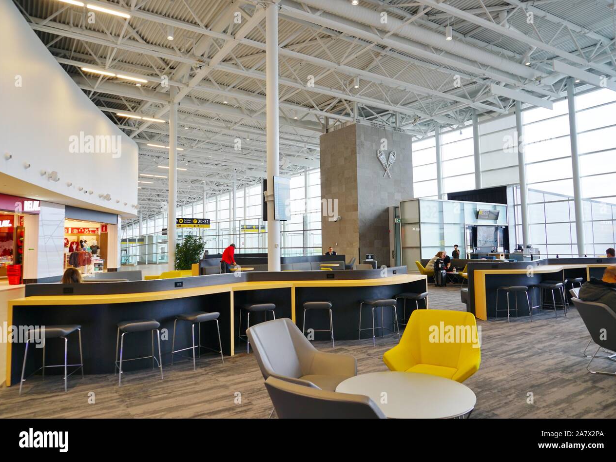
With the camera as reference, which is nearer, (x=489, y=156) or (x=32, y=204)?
(x=32, y=204)

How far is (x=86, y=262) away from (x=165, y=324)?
1311cm

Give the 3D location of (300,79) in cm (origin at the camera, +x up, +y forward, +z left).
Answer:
(524, 1330, 26)

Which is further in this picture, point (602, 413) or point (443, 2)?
point (443, 2)

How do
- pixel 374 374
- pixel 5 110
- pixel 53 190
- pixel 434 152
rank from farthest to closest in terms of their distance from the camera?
pixel 434 152, pixel 53 190, pixel 5 110, pixel 374 374

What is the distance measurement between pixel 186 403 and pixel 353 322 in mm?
3071

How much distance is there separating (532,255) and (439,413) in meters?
13.8

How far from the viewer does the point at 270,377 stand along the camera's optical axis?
170 cm

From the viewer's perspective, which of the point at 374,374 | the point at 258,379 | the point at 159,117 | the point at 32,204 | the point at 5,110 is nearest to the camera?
the point at 374,374

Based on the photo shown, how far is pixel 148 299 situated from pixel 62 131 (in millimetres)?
8629

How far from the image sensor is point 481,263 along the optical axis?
7.34 m

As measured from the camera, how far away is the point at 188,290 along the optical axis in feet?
15.8

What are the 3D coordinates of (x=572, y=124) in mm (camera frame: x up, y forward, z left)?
(3928, 14076, -9757)

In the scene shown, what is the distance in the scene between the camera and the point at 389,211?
15939 mm

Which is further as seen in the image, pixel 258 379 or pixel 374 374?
pixel 258 379

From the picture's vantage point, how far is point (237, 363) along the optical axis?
4.82m

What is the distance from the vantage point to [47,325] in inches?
180

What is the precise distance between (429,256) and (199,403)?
12.6 metres

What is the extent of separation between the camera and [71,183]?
11392 millimetres

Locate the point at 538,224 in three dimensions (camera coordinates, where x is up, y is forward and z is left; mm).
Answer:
(272, 15874, -9597)

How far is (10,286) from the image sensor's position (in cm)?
1221

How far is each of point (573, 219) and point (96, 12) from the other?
17096 mm

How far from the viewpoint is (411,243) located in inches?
593
